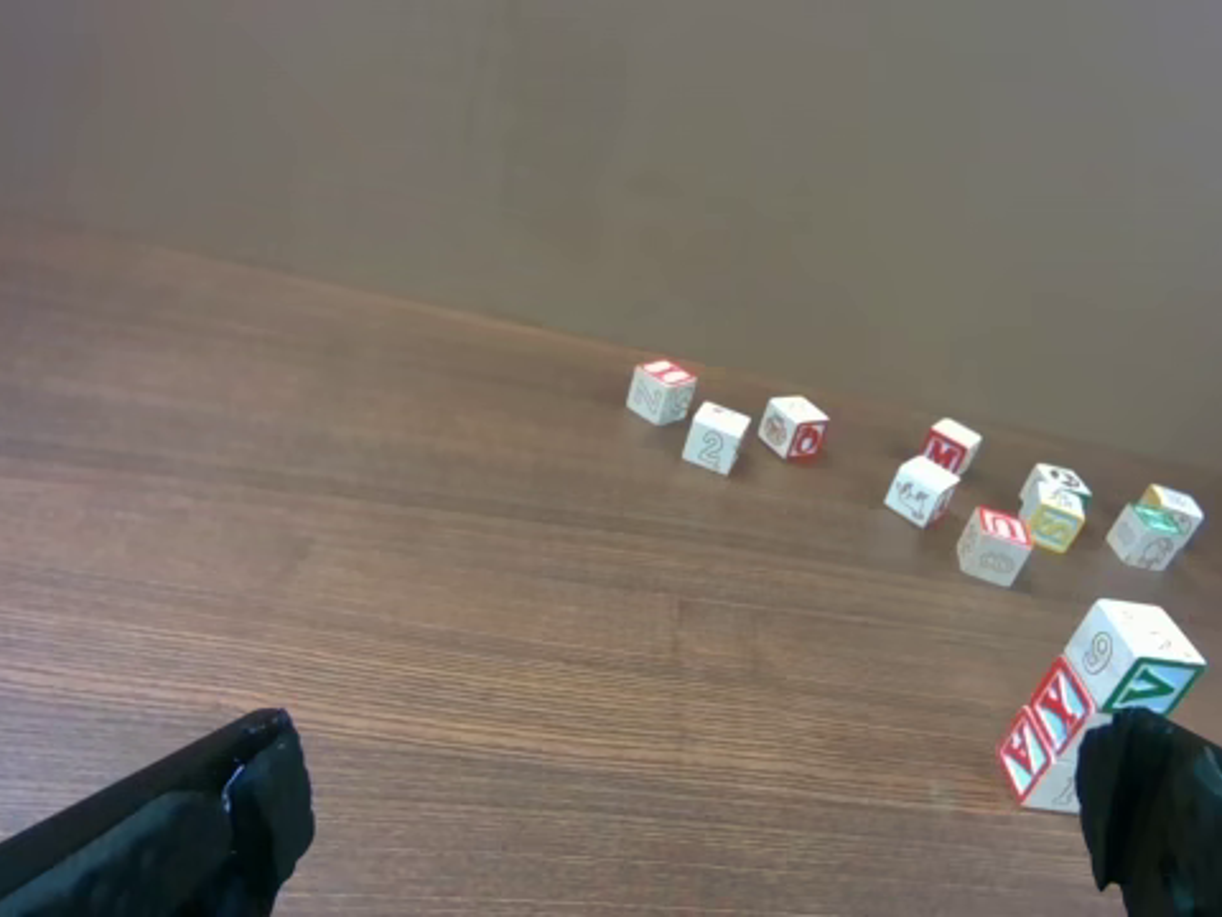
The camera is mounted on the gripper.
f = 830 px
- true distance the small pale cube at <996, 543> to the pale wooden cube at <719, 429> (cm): 17.1
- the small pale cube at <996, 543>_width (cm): 3.6
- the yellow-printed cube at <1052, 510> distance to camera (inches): 20.5
